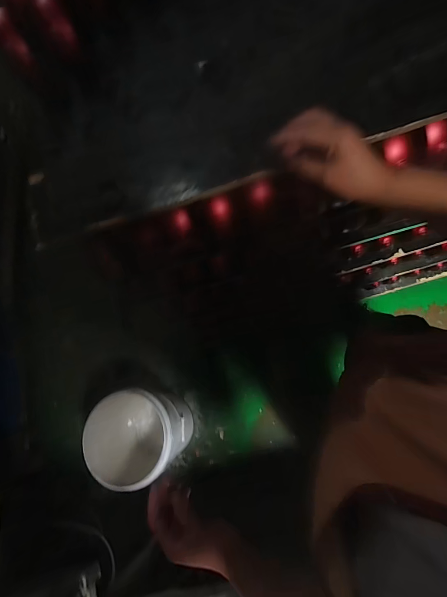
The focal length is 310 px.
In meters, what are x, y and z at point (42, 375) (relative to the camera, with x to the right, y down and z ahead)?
(-0.814, 0.347, 1.390)

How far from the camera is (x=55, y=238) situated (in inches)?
52.63

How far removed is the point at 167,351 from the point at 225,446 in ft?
1.524

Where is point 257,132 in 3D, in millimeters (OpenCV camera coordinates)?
(55, -273, 507)

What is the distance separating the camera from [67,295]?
145.3 centimetres

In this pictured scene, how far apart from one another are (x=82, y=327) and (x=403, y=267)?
1403 millimetres

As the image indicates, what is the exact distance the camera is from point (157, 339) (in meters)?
1.377

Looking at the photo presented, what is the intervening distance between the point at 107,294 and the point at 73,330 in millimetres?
227

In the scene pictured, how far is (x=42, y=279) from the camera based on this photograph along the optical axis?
4.535ft

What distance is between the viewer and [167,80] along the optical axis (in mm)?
553

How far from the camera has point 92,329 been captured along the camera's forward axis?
1530 millimetres

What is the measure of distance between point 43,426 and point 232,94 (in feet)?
4.797

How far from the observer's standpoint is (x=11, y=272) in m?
1.391

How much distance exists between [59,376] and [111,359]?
0.787 feet

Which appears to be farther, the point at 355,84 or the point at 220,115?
the point at 220,115

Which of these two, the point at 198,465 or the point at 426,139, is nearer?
the point at 426,139

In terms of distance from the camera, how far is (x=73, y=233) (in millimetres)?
1352

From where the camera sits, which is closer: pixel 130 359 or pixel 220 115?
pixel 220 115

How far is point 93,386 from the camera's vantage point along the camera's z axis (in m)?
1.539

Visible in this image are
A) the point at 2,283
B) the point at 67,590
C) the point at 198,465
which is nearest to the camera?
the point at 67,590

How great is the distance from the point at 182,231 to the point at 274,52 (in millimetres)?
342

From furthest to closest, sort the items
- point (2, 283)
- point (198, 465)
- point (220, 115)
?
point (2, 283) → point (198, 465) → point (220, 115)

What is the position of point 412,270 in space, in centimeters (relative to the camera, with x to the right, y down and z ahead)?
(67.3, -10.1, 109.6)
